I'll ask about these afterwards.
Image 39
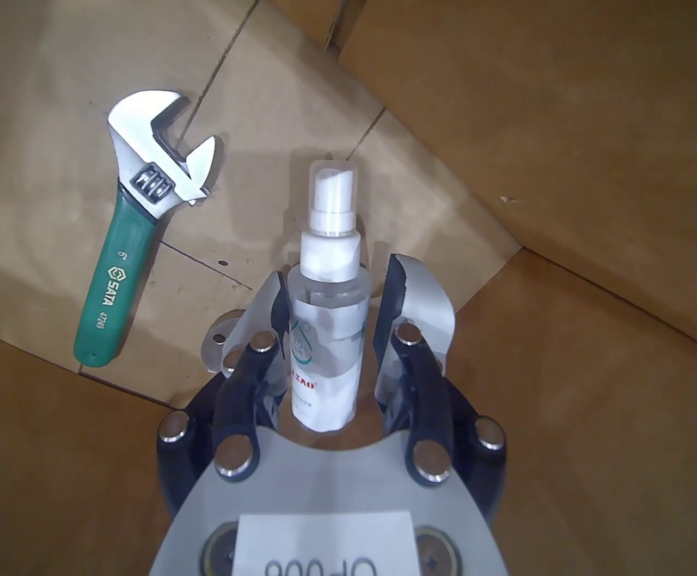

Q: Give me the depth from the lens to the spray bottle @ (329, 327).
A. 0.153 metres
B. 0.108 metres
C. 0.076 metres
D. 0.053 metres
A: B
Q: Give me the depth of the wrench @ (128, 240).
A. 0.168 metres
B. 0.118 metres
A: B
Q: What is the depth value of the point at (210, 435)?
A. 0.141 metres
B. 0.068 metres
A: B
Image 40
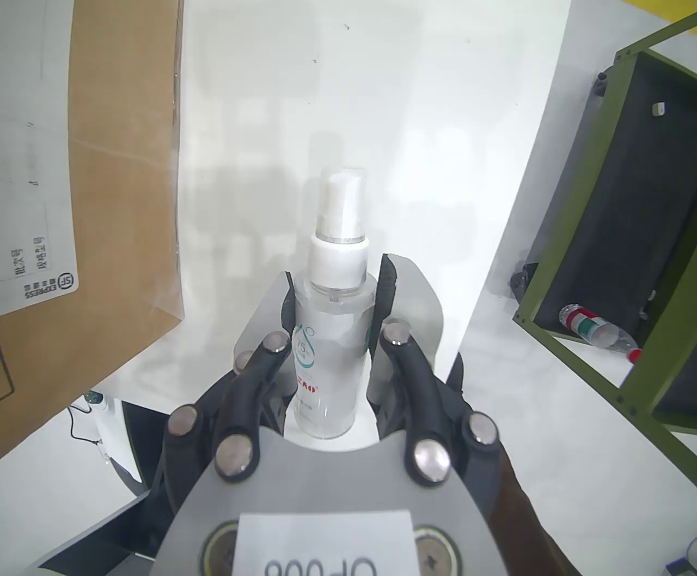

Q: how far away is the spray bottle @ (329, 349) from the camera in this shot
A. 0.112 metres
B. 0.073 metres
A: A
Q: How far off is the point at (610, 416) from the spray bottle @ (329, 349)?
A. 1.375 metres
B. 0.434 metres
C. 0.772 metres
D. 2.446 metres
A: A
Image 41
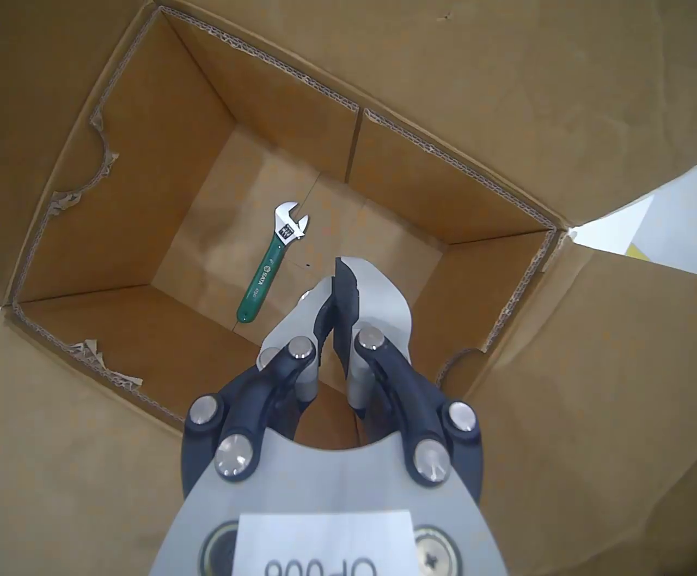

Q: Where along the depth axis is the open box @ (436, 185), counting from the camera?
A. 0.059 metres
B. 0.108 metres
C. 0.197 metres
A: C
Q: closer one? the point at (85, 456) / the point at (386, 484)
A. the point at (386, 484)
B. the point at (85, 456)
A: A
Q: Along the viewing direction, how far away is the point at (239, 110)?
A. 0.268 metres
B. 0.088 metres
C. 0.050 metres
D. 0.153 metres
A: A
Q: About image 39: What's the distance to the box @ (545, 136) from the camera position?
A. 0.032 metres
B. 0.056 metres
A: B
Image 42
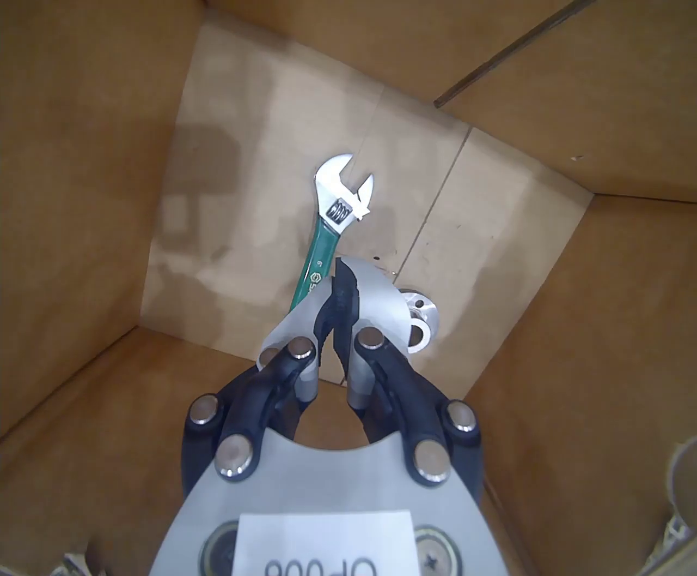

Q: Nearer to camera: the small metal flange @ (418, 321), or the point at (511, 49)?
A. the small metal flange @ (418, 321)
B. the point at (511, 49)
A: B
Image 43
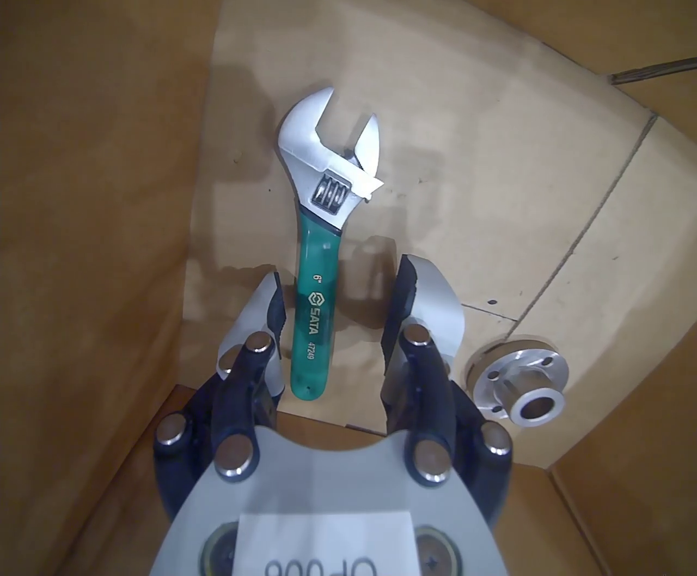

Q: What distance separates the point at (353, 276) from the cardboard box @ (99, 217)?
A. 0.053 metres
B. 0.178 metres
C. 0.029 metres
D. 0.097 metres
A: D
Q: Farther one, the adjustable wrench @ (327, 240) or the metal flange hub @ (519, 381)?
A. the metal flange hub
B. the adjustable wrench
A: A
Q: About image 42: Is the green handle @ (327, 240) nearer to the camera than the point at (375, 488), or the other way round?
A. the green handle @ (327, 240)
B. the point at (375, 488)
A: B
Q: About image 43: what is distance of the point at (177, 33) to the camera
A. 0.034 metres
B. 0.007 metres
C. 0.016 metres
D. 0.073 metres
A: D
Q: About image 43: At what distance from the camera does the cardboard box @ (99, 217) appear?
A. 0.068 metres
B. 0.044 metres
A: A
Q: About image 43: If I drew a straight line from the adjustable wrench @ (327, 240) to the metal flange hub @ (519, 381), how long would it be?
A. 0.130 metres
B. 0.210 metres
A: A
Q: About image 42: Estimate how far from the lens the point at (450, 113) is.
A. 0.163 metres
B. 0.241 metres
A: A
